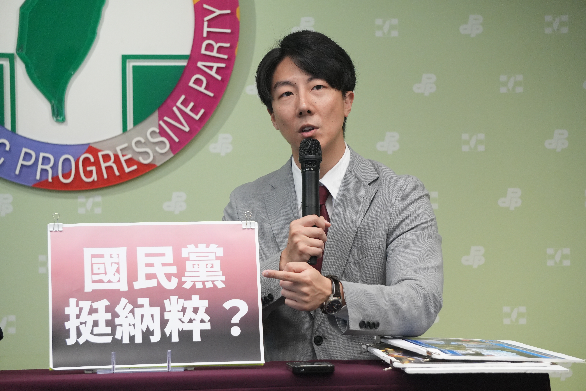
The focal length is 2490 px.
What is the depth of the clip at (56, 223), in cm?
494.5
